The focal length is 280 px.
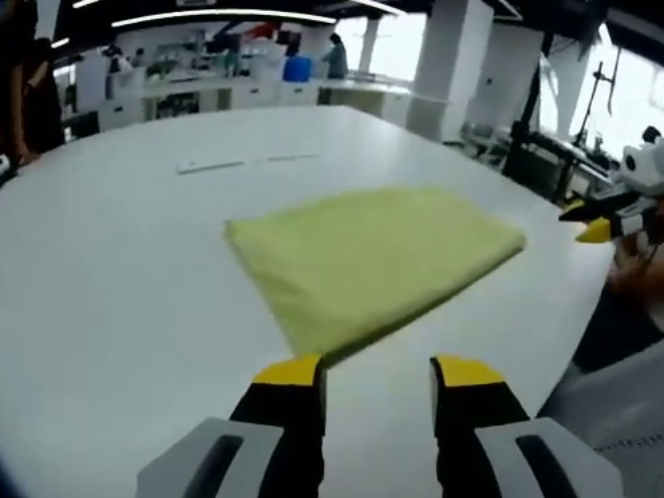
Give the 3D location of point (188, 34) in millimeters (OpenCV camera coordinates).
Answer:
(-3272, -4353, 4088)

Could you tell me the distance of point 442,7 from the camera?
112.35 inches

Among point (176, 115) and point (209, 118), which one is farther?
point (176, 115)

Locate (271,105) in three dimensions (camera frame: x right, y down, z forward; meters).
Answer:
(-0.566, -1.225, 2.196)

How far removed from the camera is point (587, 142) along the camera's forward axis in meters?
1.103

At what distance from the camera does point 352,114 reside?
1.029 m

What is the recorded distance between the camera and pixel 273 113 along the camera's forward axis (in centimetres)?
92.0

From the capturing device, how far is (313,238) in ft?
1.061

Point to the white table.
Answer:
(98, 272)

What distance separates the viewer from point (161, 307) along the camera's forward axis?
22.5 centimetres

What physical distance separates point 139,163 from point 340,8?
6897mm

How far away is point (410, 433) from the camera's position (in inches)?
6.16

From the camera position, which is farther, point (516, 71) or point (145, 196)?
point (516, 71)

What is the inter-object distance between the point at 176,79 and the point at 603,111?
6.693 meters

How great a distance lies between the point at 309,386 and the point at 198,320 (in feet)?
0.564

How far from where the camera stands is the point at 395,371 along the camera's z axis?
0.648 ft

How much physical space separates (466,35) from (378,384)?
4.491 metres

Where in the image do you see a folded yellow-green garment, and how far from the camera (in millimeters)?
(366,256), 306 millimeters

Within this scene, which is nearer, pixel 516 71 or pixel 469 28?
pixel 469 28
